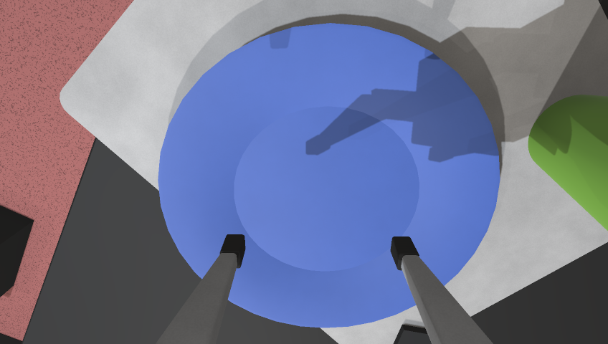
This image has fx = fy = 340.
Please report the distance between the lens and the plate near column 329, row 171. Use cm. Return JSON.
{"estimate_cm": 26.7}
I'm trying to tell which is farther from the camera, the surface at column 583, row 297 or the surface at column 524, row 44. Return JSON.
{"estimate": "surface at column 583, row 297"}
i need the depth for the surface at column 171, row 52
Use cm. Return JSON.
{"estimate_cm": 23.7}
Which object lies further away from the lens, the surface at column 36, row 165 or the surface at column 495, row 55? Return JSON.
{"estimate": "surface at column 36, row 165"}
What's the range from the camera to the surface at column 99, row 134? Use cm. Return JSON.
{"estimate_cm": 26.3}
Does the surface at column 18, row 254 sit beyond the 200cm mark from the camera? Return JSON.
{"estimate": false}
